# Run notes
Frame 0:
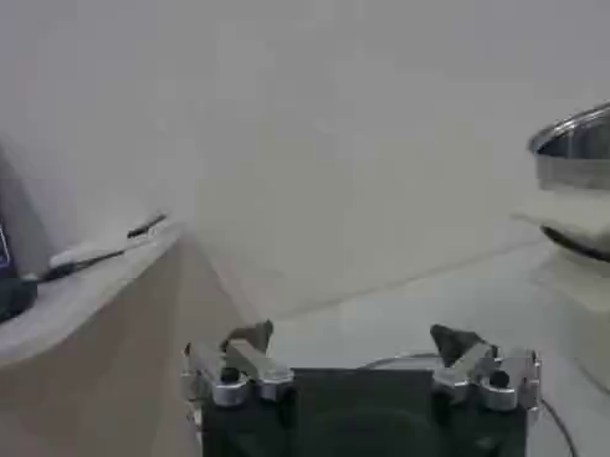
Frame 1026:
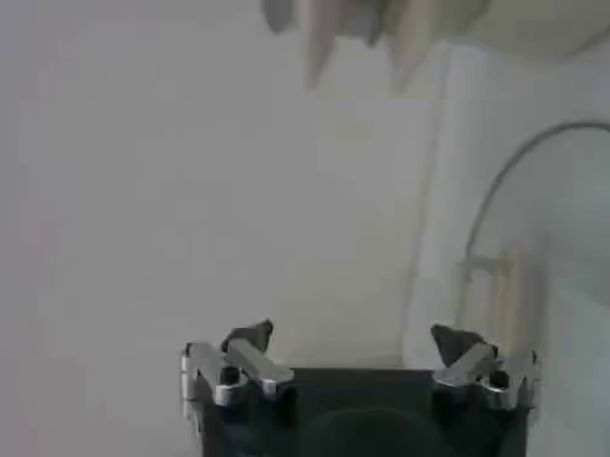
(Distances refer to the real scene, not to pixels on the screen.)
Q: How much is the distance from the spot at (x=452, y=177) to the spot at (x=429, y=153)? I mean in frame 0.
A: Roughly 54 mm
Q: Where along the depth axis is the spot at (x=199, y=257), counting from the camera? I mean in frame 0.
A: Roughly 712 mm
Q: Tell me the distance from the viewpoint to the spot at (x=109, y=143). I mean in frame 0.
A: Roughly 669 mm
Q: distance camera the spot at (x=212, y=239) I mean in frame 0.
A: Roughly 700 mm
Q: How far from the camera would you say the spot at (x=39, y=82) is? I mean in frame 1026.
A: Roughly 595 mm
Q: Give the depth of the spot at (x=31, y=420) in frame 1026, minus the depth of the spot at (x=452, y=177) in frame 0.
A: 105 mm
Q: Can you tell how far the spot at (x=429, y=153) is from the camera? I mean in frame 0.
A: Roughly 625 mm
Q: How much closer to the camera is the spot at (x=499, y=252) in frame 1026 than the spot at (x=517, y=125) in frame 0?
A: 226 mm
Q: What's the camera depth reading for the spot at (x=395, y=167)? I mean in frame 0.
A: Roughly 637 mm
